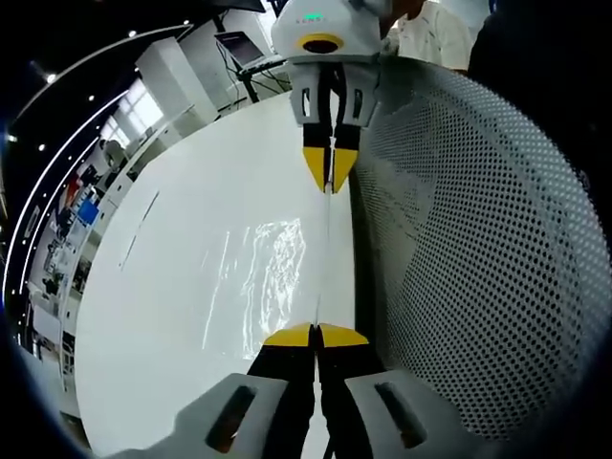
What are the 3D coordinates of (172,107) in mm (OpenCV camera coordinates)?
(-2895, -2569, 2876)

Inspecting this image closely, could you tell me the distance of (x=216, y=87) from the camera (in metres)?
3.52

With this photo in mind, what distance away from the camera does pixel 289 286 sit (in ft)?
0.69

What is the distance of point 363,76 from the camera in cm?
12.6

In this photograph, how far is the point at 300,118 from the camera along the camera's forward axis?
16.0cm

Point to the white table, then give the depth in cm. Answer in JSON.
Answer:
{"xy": [171, 287], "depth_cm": 26.3}

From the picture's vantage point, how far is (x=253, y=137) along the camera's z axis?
0.47 m

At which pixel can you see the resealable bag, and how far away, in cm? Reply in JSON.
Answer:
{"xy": [277, 263], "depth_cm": 23.0}

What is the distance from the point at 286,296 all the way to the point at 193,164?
0.52m

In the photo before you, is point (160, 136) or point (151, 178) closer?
point (151, 178)

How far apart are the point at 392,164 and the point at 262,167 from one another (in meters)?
0.25

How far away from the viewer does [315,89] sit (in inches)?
5.60

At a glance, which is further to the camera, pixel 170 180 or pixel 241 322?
pixel 170 180

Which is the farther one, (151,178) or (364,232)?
(151,178)

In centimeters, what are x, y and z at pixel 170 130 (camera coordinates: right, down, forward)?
(-218.5, -155.6, 228.8)

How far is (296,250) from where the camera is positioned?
233 mm

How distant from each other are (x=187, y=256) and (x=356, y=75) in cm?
33.6

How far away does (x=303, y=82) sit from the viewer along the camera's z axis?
0.14 m

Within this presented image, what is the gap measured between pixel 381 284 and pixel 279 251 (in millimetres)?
122
